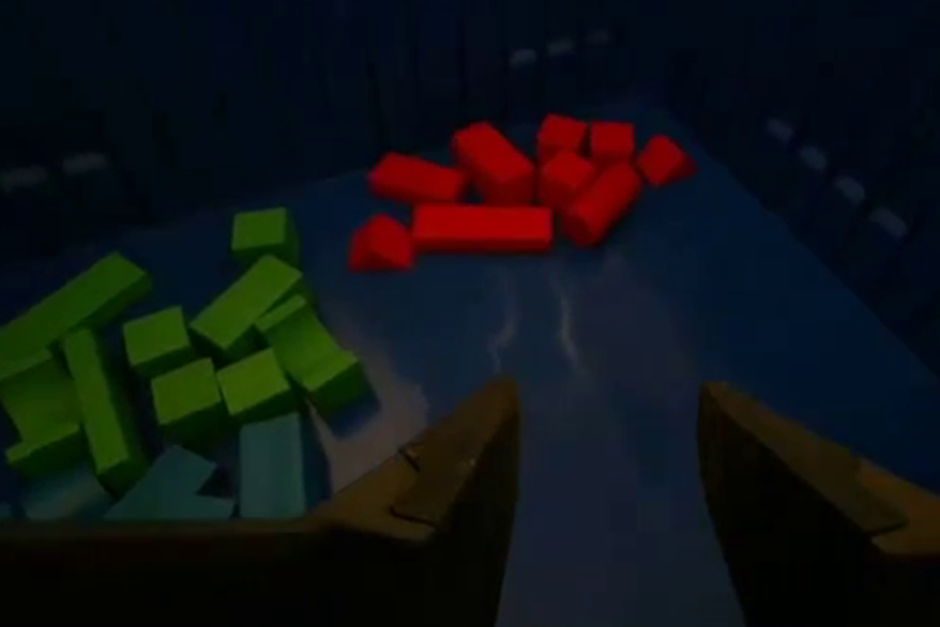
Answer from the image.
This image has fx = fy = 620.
Suppose the red block at [451, 228] is centered in the frame; which way should the camera turn to center the blue block at [270, 440] instead, left or right?
A. left
B. right
Answer: A
If the robot was trying to centre the blue block at [270, 440], did its aim overshoot to the right?
A. no
B. yes
Answer: B
